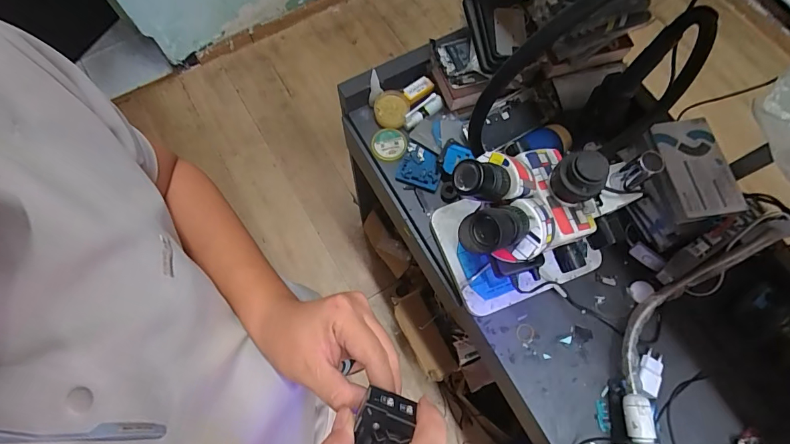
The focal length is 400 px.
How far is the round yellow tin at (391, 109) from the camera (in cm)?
79.0
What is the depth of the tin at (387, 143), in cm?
77.7
